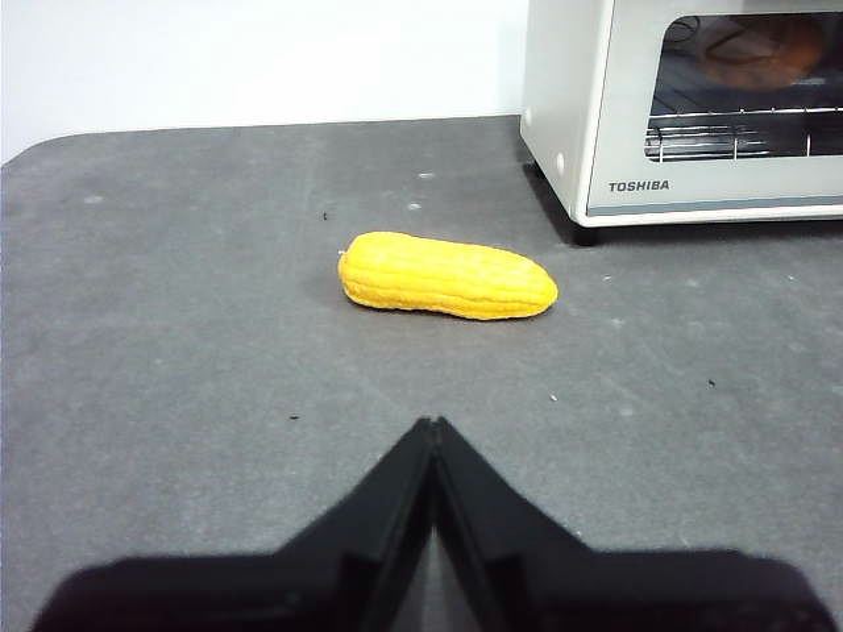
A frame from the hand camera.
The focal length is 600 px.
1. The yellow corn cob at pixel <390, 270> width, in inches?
1.6 in
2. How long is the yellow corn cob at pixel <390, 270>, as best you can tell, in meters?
0.134 m
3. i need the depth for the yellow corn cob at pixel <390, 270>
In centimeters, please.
35.7 cm
